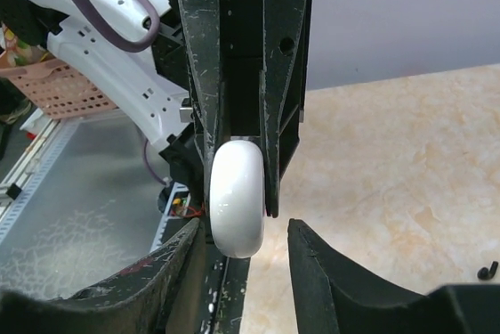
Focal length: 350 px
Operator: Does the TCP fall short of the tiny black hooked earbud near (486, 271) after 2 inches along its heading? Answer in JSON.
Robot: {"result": true}
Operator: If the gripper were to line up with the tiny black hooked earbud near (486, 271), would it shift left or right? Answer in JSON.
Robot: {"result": "right"}
